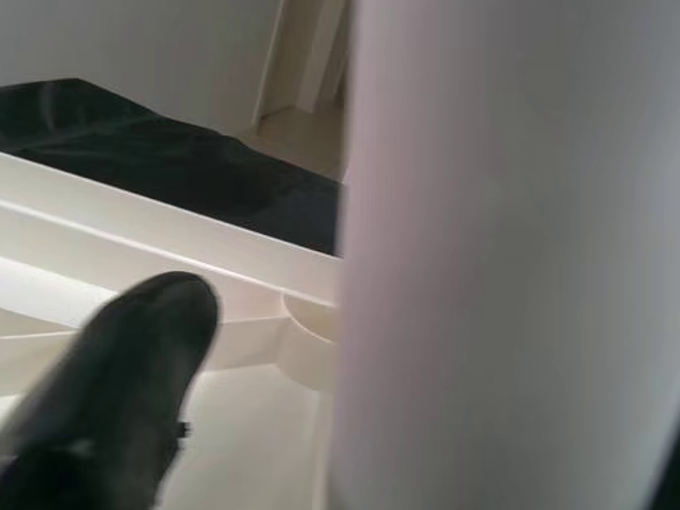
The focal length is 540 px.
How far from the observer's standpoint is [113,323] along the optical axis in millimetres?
72

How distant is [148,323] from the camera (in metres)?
0.075

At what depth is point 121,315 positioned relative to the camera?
0.074 m

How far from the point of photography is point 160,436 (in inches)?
2.65

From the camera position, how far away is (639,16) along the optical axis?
0.087 metres

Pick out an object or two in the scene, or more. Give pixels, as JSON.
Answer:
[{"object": "leg", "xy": [511, 243]}]
